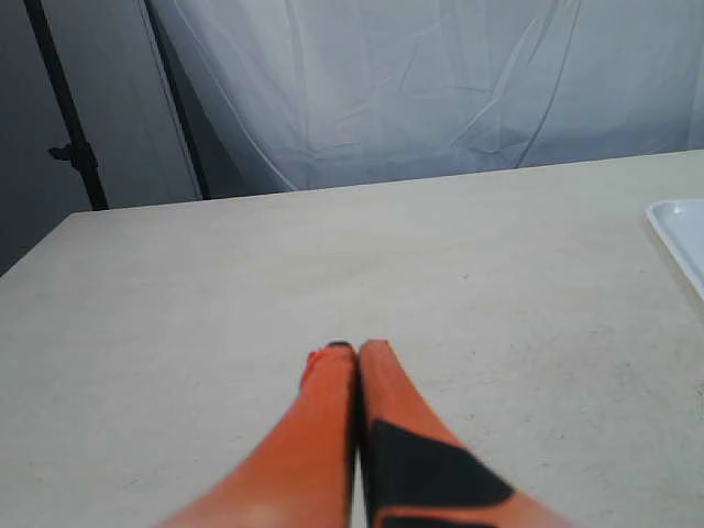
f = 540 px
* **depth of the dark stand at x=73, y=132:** 0.745 meters.
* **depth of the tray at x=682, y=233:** 0.524 meters.
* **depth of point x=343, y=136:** 0.775 meters.
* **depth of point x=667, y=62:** 0.723 meters.
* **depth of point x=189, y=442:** 0.368 meters.
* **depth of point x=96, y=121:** 0.882 meters.
